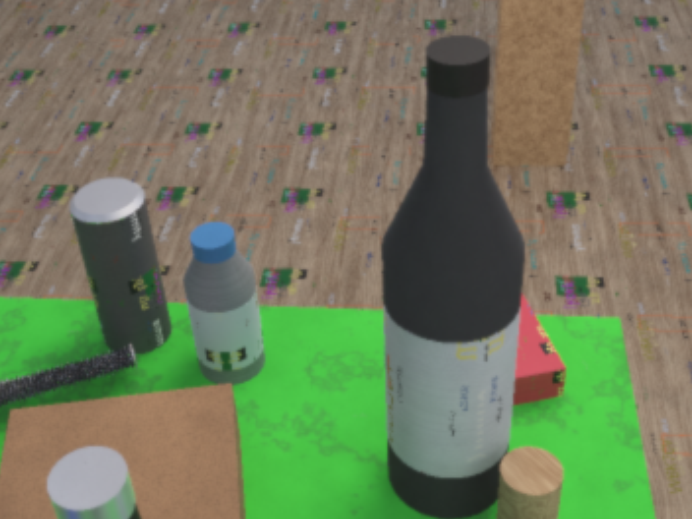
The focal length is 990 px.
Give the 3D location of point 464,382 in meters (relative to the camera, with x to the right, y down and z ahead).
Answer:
(0.065, 0.067, 0.547)

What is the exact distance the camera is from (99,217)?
26.15 inches

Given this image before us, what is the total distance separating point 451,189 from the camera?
493 mm

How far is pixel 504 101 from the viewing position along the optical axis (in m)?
2.123

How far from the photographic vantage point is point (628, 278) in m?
1.910

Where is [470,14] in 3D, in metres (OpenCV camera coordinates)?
(0.353, -0.697, 2.844)

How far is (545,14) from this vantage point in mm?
1995

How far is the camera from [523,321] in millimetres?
720

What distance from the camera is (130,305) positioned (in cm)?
71.2

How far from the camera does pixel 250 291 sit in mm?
683

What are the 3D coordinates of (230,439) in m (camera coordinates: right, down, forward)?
(-0.071, 0.112, 0.611)

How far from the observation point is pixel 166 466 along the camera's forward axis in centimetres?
59.6
